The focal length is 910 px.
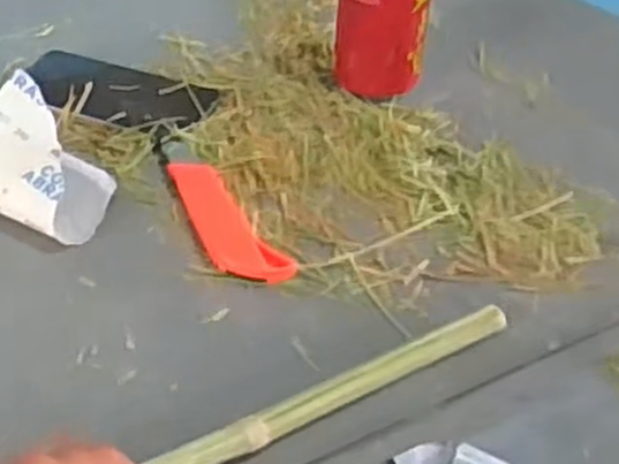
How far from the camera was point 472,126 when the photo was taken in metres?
0.679

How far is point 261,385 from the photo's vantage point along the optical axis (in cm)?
48.7

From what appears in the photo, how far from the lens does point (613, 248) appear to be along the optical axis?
596 mm

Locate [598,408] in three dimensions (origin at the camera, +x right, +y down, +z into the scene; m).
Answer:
(0.429, 0.265, 1.557)

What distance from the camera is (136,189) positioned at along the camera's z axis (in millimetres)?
611

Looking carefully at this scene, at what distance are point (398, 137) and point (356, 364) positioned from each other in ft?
0.706

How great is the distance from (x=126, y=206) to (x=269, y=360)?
0.158 metres

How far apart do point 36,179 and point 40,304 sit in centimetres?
8.3

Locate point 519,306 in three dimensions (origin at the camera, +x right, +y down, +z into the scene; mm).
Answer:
(114, 40, 555)

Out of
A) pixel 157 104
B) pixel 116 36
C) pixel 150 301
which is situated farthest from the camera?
pixel 116 36

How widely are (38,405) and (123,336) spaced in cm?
6.2

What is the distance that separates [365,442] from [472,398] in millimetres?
66

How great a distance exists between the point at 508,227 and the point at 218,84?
0.817 feet

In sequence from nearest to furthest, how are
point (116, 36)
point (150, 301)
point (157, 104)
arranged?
point (150, 301) → point (157, 104) → point (116, 36)

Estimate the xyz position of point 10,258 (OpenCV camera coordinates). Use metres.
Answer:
(-0.185, 0.018, 0.548)

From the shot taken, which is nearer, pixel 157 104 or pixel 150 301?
pixel 150 301

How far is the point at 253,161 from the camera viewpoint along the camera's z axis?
24.78 inches

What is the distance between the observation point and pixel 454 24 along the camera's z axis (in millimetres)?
803

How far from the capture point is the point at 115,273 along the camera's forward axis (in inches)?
21.51

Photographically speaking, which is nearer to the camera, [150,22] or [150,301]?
[150,301]

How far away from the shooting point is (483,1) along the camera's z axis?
80.5cm

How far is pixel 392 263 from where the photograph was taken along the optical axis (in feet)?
1.877
